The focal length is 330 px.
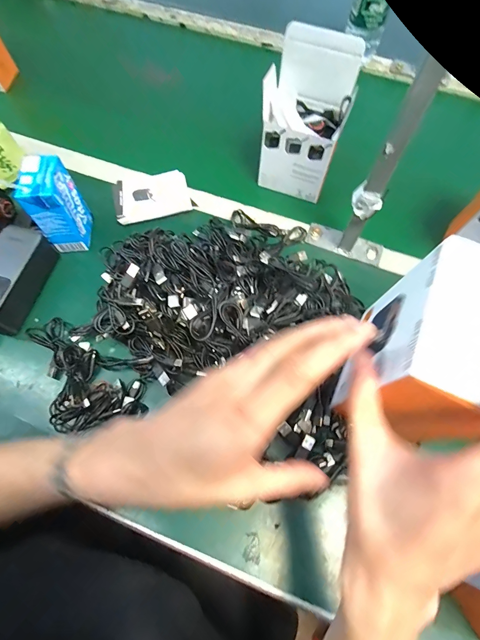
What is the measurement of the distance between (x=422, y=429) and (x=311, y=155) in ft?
1.218

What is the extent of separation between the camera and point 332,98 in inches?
16.21

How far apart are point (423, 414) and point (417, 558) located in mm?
75

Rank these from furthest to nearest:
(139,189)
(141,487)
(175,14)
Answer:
(175,14) → (139,189) → (141,487)

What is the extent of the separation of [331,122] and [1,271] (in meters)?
0.455

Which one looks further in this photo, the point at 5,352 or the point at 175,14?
the point at 175,14

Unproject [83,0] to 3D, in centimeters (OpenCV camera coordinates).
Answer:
(-33.2, -67.8, 69.6)

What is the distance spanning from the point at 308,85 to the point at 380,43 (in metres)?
0.313

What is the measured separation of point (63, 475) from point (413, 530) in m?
0.211

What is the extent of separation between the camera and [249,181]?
0.857 m

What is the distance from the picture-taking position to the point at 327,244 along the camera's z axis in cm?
47.3

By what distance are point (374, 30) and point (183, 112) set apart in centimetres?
43.7

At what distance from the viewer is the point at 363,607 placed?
18.5 centimetres

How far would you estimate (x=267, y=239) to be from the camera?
0.471 m

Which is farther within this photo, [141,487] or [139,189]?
[139,189]

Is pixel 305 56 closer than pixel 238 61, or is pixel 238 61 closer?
pixel 305 56

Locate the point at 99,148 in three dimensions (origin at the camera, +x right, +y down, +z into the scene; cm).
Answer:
(-33.5, -40.9, 78.5)

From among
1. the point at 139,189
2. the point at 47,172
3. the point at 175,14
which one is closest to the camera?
the point at 47,172

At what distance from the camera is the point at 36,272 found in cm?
42.6

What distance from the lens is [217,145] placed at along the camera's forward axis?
2.752 feet

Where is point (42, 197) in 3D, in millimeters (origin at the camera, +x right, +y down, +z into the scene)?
(-225, -140, 375)

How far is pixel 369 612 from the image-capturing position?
0.600ft

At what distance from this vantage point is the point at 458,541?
154mm
